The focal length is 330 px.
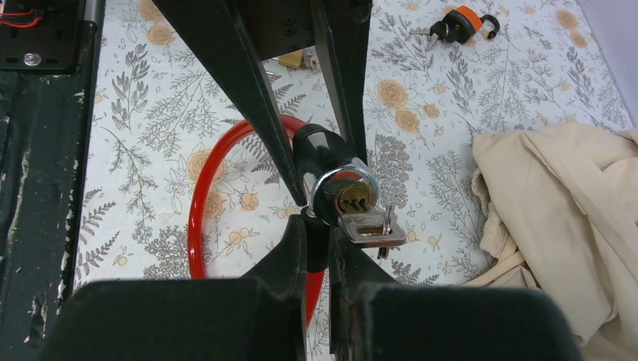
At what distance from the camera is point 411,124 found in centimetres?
39.7

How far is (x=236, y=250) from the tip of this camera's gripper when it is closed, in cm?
19.1

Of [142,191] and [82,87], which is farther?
[82,87]

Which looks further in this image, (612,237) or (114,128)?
(114,128)

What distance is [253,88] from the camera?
118 mm

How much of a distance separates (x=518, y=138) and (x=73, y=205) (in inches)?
17.46

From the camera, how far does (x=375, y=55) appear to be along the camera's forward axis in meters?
0.42

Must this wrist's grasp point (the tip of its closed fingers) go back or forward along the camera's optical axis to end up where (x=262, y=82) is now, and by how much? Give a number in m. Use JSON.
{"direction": "back", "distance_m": 0.031}

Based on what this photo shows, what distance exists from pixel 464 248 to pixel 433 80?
0.22 m

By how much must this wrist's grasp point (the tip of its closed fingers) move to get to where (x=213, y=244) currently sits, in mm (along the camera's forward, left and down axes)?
(164, 104, 40)

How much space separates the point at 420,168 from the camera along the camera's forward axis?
380 mm

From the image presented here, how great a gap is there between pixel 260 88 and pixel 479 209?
1.105ft

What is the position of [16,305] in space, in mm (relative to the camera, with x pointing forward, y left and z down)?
(270, 255, 102)

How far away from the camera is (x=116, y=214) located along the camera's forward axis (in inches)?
12.06

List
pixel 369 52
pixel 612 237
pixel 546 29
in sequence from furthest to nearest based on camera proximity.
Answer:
pixel 546 29, pixel 369 52, pixel 612 237

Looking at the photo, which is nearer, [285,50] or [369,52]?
[285,50]

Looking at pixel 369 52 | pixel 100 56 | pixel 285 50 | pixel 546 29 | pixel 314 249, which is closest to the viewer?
pixel 314 249

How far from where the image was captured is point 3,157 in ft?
0.99

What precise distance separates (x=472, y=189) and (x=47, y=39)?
0.49 metres

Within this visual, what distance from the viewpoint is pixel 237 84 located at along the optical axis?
11.6 cm

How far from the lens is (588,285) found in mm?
297

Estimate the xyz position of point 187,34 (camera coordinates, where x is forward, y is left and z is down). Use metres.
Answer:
(0.101, 0.042, -0.047)

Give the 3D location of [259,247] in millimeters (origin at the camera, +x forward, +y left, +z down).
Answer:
(320, 62, 63)

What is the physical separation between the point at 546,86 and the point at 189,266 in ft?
1.70

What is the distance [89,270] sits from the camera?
0.944 ft

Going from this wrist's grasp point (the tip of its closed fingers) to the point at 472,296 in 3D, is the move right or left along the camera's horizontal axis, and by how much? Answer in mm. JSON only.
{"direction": "right", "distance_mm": 16}

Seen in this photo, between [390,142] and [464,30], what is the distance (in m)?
0.20
